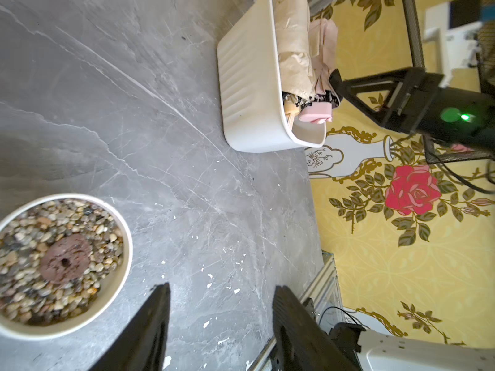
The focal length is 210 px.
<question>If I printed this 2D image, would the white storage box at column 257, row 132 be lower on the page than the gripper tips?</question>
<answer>no</answer>
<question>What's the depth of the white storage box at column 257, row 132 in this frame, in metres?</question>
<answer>0.330</answer>
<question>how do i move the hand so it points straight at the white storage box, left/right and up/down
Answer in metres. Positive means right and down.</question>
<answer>0.062, -0.003</answer>
